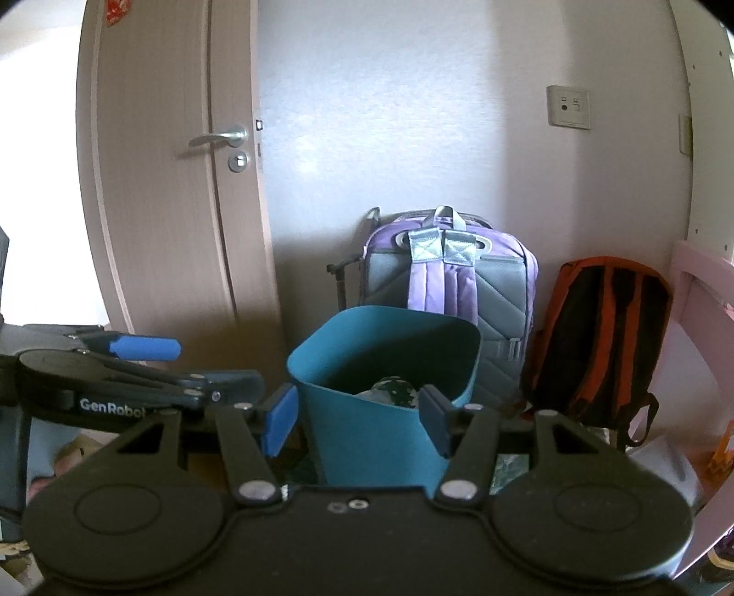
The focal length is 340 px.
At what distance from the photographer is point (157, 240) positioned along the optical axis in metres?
0.856

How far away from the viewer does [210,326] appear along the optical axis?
945mm

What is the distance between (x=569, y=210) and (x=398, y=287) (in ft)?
1.244

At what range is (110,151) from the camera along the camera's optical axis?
2.454 feet

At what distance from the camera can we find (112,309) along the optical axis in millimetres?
1002

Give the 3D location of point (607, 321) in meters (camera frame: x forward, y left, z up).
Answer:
(0.516, -0.460, -0.020)

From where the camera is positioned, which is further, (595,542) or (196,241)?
(196,241)

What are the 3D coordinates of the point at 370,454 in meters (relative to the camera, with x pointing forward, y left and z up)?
(0.366, -0.010, -0.164)

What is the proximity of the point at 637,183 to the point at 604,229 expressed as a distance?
4.89 inches

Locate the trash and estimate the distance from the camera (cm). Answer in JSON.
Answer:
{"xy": [395, 390], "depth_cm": 51.0}

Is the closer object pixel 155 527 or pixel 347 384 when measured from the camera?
pixel 155 527

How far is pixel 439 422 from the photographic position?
4.03 inches

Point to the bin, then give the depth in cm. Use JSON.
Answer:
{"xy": [381, 413], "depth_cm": 32.8}

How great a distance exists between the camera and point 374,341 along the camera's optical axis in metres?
0.557

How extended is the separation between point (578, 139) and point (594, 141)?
0.034 m

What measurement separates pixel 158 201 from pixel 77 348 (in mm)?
860

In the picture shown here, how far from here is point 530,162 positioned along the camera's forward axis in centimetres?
55.9

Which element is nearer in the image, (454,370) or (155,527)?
(155,527)

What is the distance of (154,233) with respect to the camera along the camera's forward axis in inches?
33.33
